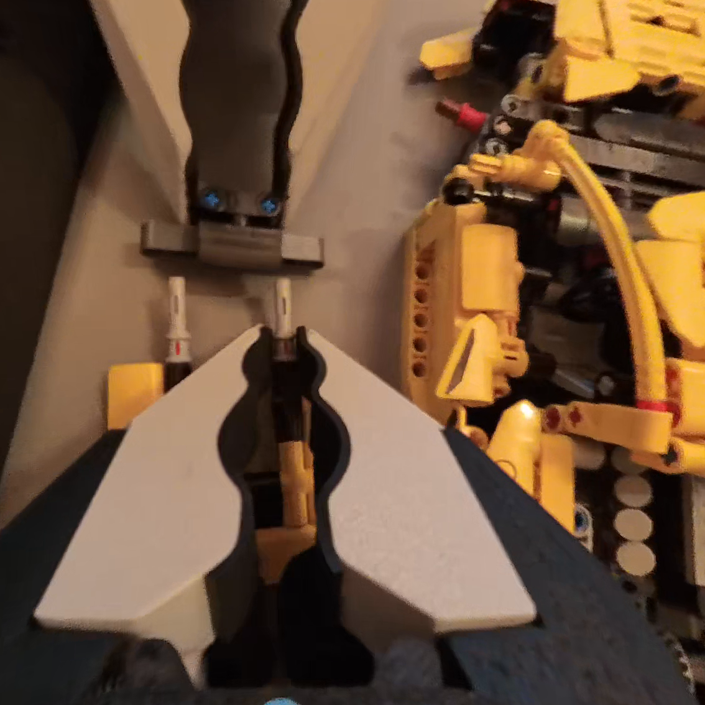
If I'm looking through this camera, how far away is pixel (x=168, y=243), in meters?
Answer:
0.140 m
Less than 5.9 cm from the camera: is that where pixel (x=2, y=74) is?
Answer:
No
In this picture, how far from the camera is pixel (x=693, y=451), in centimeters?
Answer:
10.6 cm
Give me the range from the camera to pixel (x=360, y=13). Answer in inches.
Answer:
5.0 in
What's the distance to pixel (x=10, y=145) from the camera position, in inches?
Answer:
5.1 in
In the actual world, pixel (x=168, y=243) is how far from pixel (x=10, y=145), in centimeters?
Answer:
4.8 cm
